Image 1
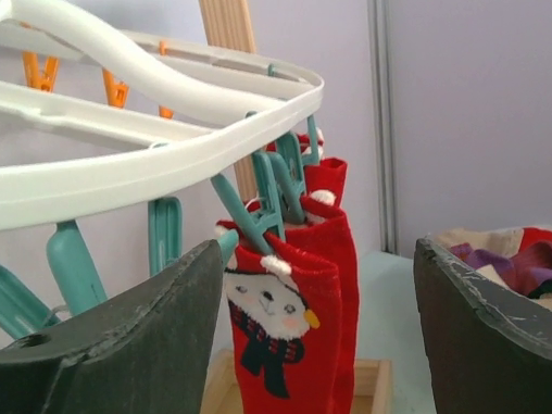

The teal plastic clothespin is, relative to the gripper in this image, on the left.
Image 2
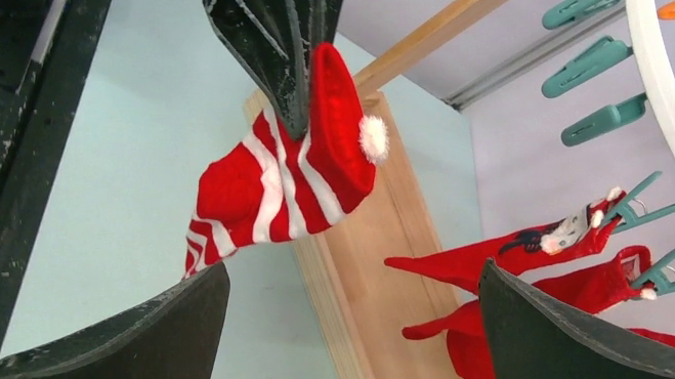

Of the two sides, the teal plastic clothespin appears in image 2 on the right.
